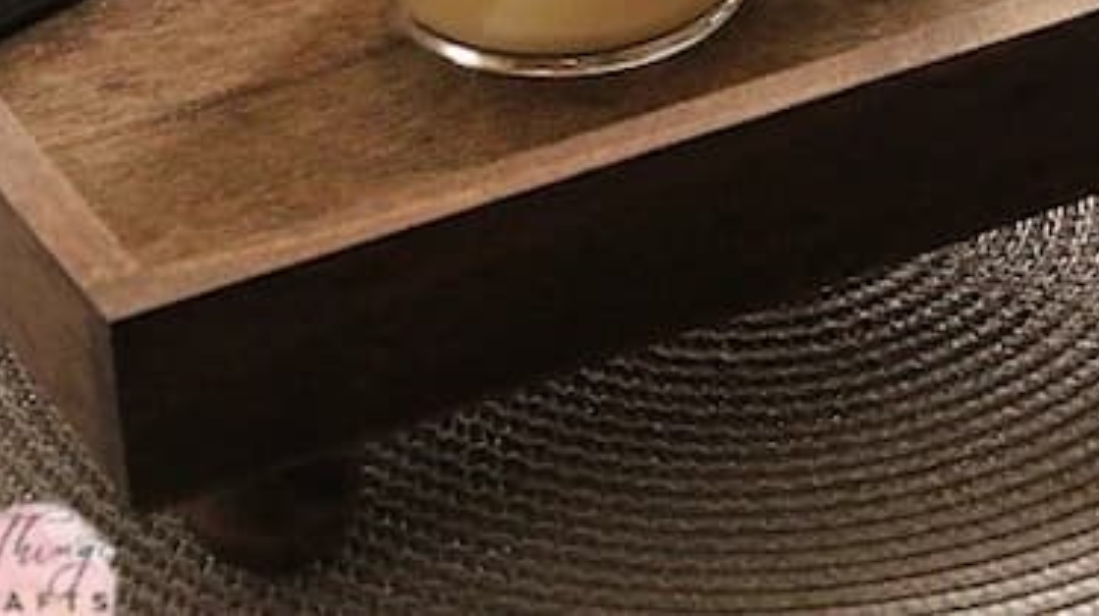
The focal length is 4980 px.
Quick one: depth of the wooden tray foot at (278, 517)?
A) 546 mm
B) 278 mm
C) 2110 mm
D) 1073 mm
Answer:
D)
Could you work out the distance between the wooden tray foot at (278, 517) and the wooden tray at (773, 148)?
A) 59 mm
B) 89 mm
C) 40 mm
D) 133 mm
Answer:
D)
Tell me how far into the scene the wooden tray at (773, 148) sits, measured from the camera.
A) 1068 mm
B) 682 mm
C) 1673 mm
Answer:
A)
